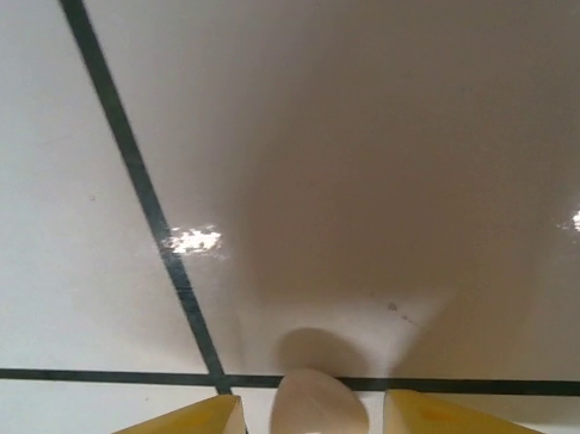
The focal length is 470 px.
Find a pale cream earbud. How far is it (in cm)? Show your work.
Position in the image: (316, 414)
Endpoints: (270, 429), (355, 393)
Span in pixels = √((355 - 270)² + (429 - 393)²) = 92 px
Physical span ≈ 1.9 cm
Distance from the camera = focal length · physical span / span in pixels = 470 · 1.9 / 92 = 9.7 cm
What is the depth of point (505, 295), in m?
0.08
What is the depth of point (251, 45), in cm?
6.4
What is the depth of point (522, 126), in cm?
6.2
